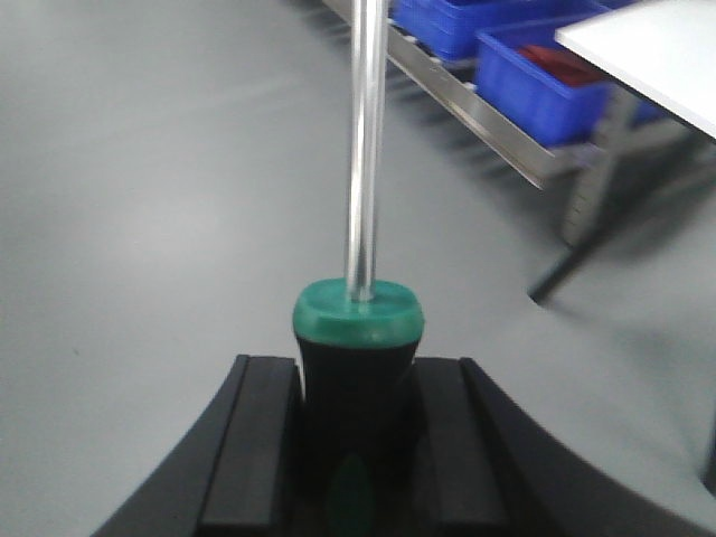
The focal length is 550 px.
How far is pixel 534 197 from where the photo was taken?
1.73m

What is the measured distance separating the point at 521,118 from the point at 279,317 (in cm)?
80.3

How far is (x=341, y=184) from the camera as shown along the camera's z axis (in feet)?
5.79

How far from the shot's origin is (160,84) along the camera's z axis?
7.599 ft

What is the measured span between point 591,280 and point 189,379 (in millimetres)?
1064

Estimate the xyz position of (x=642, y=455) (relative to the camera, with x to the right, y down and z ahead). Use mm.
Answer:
(588, 429, 1162)

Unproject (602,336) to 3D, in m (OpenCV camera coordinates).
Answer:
(0.595, 0.213, 1.368)

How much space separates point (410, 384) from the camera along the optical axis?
10.3 centimetres

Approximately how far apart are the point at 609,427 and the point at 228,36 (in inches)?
89.46

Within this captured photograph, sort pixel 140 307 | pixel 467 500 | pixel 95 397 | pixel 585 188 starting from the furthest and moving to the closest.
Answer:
pixel 140 307 → pixel 585 188 → pixel 95 397 → pixel 467 500

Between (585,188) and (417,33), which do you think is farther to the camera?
(417,33)

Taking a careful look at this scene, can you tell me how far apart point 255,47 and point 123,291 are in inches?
56.50

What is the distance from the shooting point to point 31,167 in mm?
1949

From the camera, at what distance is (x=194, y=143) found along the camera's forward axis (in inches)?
79.89

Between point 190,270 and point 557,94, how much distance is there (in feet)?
3.52

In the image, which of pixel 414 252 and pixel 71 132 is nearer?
pixel 414 252

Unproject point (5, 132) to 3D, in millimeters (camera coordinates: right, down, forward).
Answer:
(-1320, -437, 2087)

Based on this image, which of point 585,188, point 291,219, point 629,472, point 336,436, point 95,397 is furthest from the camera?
point 291,219

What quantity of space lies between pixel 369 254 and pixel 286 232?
5.283 feet

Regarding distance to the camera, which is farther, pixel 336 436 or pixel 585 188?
pixel 585 188

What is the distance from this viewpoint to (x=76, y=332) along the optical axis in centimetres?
146.1

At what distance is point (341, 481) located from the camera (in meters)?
0.10

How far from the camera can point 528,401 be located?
125.1cm
